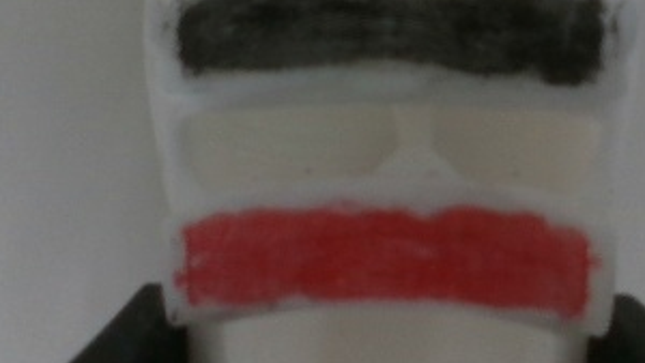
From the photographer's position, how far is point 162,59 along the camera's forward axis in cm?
9.5

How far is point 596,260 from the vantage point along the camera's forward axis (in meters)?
0.139

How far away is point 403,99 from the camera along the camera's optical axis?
0.299 ft

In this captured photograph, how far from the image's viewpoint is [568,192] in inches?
3.95

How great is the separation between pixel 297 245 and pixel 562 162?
0.092ft

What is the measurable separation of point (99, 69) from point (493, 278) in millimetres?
67

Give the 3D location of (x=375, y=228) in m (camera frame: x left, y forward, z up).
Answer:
(-0.005, 0.089, -0.004)

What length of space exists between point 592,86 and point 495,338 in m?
0.026

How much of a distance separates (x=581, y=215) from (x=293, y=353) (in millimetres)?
59

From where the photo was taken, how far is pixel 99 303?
0.479ft

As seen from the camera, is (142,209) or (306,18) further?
(142,209)

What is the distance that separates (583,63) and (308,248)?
0.104 feet

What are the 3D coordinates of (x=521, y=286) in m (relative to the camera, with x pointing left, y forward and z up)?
(-0.018, 0.091, -0.010)

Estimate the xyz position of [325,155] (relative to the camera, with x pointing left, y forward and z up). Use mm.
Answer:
(0, 93, 2)

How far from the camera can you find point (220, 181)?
0.319 ft

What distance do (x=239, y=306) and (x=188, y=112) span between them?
0.019 meters

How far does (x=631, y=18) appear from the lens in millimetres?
128

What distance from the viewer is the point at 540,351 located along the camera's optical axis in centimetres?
9.5

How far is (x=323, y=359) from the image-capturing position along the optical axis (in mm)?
92

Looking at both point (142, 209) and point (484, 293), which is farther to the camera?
point (142, 209)
